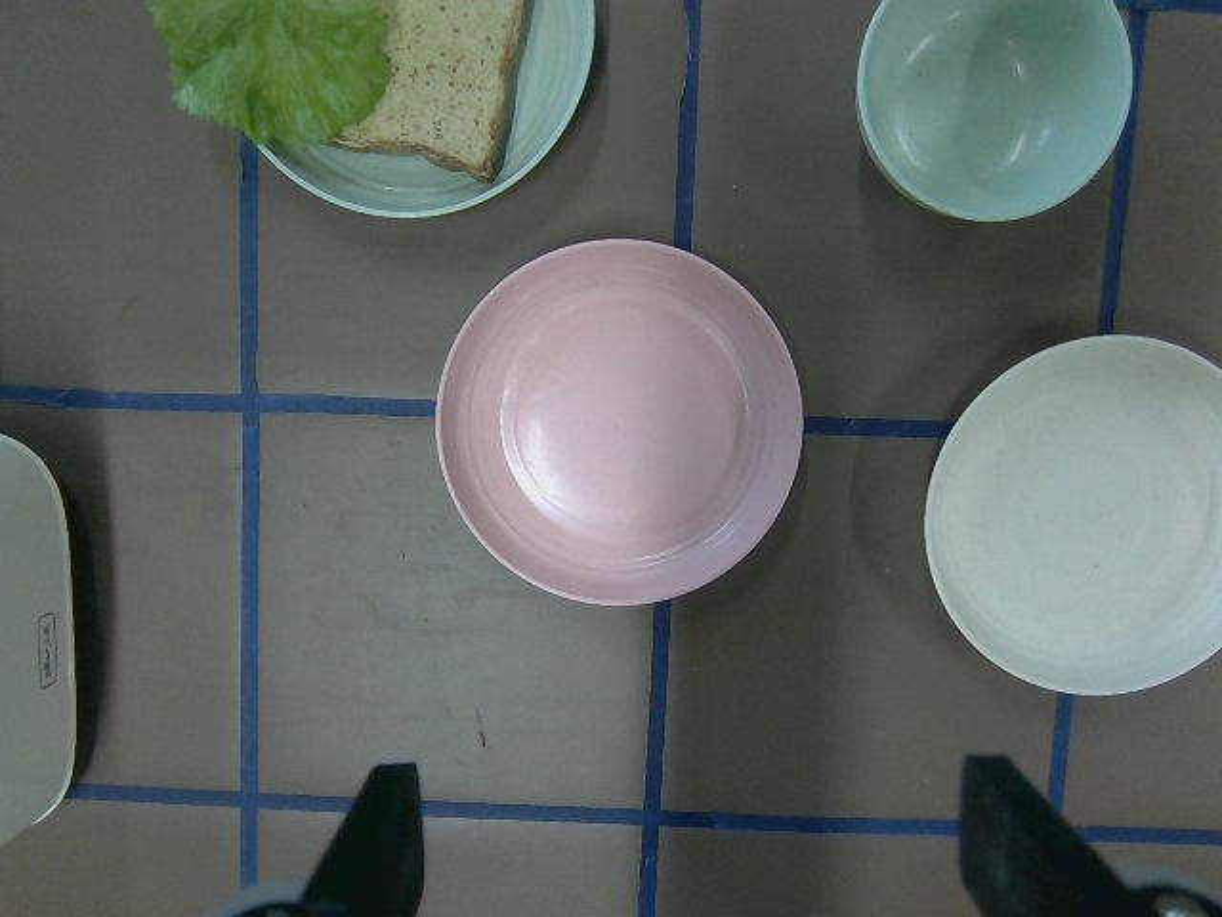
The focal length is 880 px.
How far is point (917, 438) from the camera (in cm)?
50.6
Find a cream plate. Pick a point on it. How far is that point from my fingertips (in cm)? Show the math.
Where the fingertips would meet: at (684, 778), depth ≈ 16.0 cm
Cream plate: at (1079, 511), depth ≈ 50.4 cm
Forward = object depth − fingertip depth = 50.4 − 16.0 = 34.4 cm
Right of the fingertips ≈ 25.1 cm
Down from the fingertips ≈ -2.8 cm
Total distance = √(forward² + right² + down²) = √(34.4² + 25.1² + (-2.8)²) = 42.7 cm
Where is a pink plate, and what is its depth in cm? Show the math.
Pixel: (619, 421)
Opposite edges: (490, 552), (749, 292)
Span in pixels = √((749 − 490)² + (552 − 292)²) = 367 px
True span ≈ 20.2 cm
Depth = focal length × true span ÷ span in pixels = 880 × 20.2 ÷ 367 = 48.4 cm
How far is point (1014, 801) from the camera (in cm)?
12.9
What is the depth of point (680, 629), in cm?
51.8
